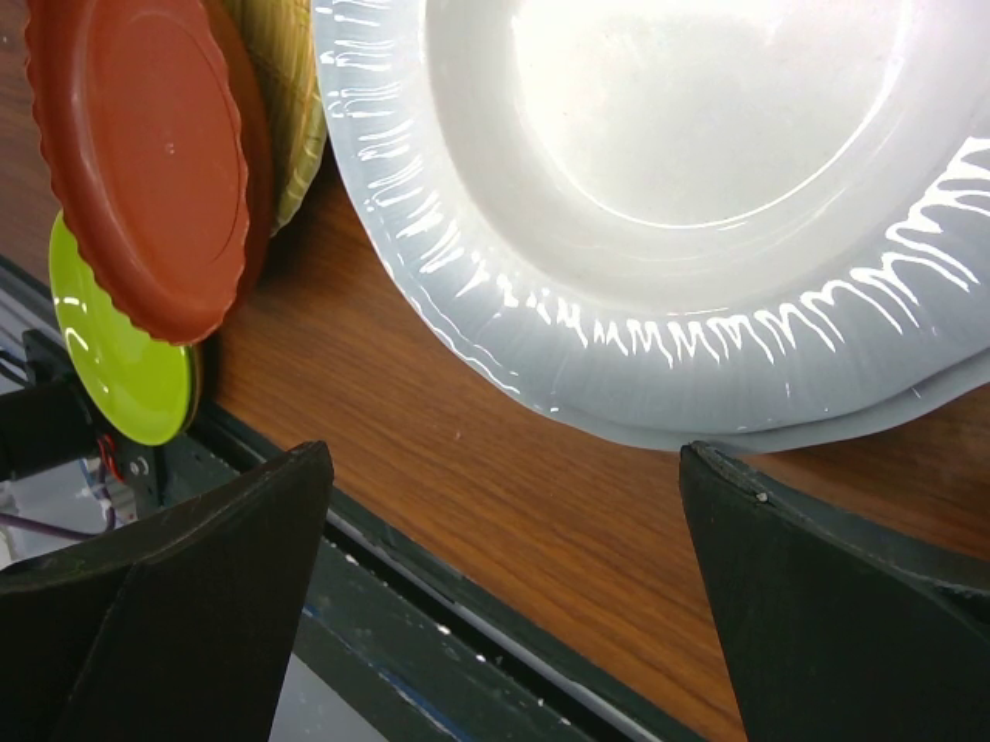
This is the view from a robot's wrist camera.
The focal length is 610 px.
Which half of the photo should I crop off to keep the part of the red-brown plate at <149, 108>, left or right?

Right.

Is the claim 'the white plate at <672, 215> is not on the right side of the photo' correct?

No.

